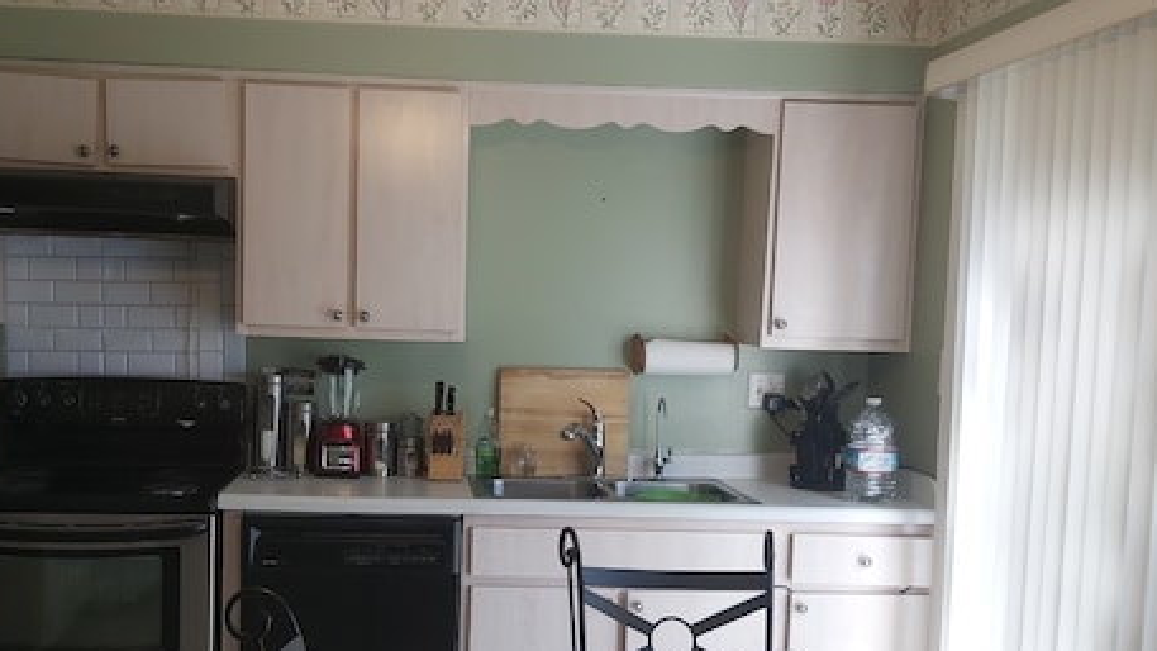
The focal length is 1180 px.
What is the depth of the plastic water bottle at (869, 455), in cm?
353.1
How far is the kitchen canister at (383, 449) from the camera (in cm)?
372.9
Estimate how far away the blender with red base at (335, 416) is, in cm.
367.2
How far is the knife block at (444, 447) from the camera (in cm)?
367.6
